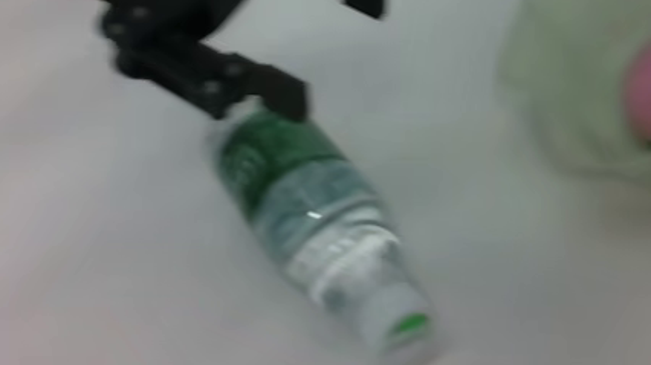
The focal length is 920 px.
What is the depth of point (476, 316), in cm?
42.1
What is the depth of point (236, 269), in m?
0.475
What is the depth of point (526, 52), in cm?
48.9
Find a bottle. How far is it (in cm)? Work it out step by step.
Position in the image: (314, 213)
Endpoints: (278, 267), (374, 191)
Span in the image = √((374 - 278)² + (267 - 191)²) = 122 px
Physical span ≈ 5.6 cm
Depth = focal length · physical span / span in the image = 920 · 5.6 / 122 = 42.2 cm
